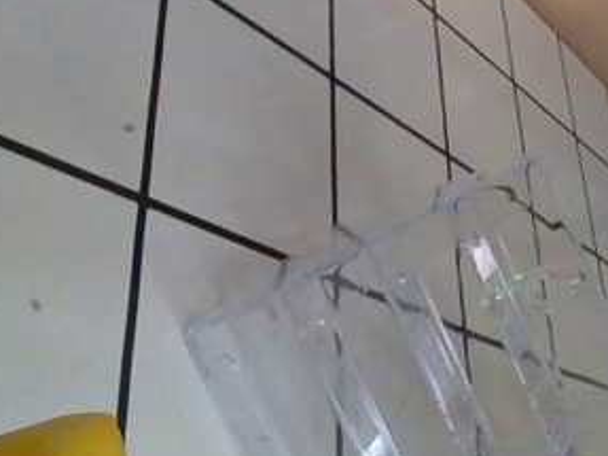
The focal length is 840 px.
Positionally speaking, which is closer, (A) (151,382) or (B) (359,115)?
(A) (151,382)

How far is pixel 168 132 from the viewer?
11.75 inches

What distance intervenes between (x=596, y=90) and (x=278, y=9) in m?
0.435

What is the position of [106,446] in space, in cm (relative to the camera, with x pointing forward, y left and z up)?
(9.3, 2.1, -2.3)

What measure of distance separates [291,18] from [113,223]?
15.2cm

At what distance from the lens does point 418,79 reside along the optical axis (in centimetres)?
45.7

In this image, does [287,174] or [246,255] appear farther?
[287,174]

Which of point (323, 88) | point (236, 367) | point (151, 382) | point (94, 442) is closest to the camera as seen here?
point (94, 442)

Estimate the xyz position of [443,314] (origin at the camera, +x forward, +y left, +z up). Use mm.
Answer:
(404, -68, -41)

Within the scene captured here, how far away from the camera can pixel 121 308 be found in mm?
263

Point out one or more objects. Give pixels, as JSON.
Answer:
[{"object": "clear plastic box", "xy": [433, 423]}]

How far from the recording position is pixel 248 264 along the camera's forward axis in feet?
1.023

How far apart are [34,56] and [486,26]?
36.8cm

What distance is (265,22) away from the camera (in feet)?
1.188

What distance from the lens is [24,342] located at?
0.775ft

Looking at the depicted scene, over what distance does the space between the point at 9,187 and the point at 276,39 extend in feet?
0.510

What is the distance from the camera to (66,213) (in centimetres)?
25.7

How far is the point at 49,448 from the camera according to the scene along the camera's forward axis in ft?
0.282
